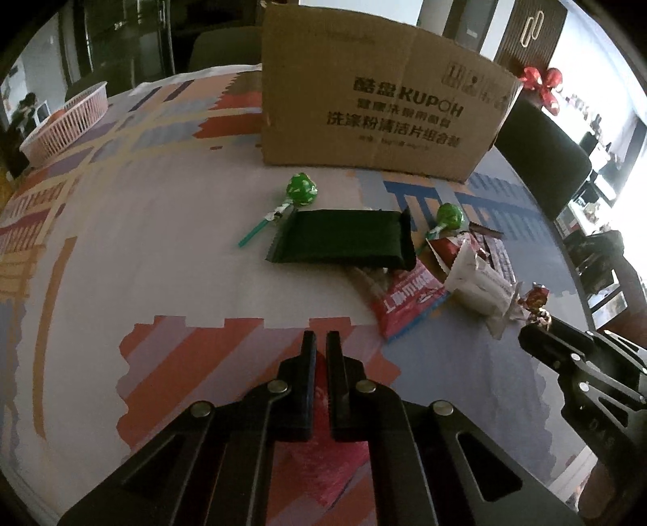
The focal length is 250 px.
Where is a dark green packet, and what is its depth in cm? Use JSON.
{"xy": [344, 241], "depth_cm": 15.2}
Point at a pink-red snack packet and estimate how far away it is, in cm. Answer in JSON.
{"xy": [336, 461], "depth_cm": 10.4}
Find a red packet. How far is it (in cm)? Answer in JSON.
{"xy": [409, 302], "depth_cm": 14.8}
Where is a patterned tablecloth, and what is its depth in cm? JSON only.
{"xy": [142, 243], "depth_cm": 16.1}
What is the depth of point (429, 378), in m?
0.139
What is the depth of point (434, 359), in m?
0.146
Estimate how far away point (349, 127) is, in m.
0.182
